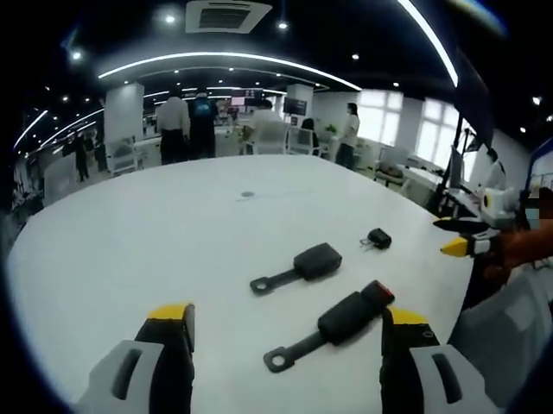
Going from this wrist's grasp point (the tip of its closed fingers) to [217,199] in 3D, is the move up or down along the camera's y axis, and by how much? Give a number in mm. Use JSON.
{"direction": "up", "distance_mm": 121}

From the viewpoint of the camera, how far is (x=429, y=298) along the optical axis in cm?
24.9

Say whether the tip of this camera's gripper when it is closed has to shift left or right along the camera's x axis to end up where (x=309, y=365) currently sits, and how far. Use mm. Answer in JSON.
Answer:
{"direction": "right", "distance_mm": 26}

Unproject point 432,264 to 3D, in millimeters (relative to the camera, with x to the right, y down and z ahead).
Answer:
(370, 107, 339)

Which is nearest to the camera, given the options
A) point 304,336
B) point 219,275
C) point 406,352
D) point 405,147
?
point 406,352

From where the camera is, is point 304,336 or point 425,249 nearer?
point 304,336

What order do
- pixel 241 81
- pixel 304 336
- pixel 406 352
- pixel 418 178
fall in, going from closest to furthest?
1. pixel 406 352
2. pixel 304 336
3. pixel 418 178
4. pixel 241 81

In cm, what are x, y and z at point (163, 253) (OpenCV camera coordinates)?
(-22.6, 5.9, 28.5)

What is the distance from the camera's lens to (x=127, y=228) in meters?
0.32

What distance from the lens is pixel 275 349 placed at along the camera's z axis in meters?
0.18

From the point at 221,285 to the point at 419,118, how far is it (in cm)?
542.4

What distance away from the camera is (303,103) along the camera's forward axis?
159.68 inches

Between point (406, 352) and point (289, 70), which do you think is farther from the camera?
point (289, 70)

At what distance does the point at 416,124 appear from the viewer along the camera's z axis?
10.942ft

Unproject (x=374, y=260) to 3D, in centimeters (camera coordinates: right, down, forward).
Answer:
(18.7, 8.0, 34.2)

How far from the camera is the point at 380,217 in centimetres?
51.4

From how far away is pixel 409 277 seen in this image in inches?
11.83

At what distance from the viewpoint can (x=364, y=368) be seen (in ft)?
0.51

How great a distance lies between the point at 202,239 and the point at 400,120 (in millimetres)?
5472

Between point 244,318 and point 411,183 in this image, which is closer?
point 244,318

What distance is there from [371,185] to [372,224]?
0.43 m

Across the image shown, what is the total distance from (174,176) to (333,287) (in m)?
0.71

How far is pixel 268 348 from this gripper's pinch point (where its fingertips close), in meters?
0.12

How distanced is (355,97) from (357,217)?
20.149 feet

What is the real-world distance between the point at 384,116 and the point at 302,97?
2803 mm

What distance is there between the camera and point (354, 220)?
0.48 m

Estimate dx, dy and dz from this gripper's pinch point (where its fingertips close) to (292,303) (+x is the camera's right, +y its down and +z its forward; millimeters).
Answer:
(8, 58, 129)
